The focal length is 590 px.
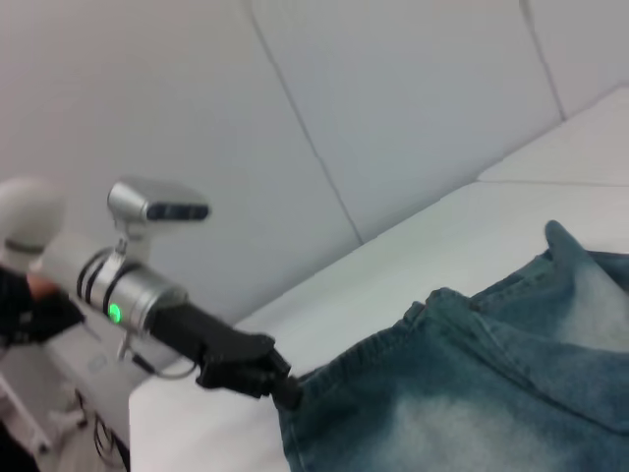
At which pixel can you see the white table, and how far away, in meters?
(392, 270), 0.744 meters

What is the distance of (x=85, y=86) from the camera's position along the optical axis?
775mm

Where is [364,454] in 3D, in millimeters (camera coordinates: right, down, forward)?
(31, 156, 431)

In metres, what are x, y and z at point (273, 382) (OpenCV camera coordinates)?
(-0.038, 0.118, 0.486)

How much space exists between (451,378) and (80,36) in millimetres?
625

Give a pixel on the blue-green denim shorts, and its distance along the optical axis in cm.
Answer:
(471, 394), 42.5 cm

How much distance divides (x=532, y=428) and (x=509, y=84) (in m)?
0.70

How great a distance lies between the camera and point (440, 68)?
35.69 inches

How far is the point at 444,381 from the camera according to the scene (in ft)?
1.49

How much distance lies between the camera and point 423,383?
0.47 metres

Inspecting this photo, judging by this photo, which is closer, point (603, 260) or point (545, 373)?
point (545, 373)

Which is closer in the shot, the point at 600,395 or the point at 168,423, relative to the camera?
the point at 600,395

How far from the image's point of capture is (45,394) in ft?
9.44

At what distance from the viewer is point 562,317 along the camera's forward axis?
47.0 cm

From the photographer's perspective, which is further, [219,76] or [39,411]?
[39,411]

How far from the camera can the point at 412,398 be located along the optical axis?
460 millimetres

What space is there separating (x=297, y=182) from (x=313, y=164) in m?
0.04

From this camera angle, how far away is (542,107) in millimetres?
964

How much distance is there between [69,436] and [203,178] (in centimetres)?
256.0
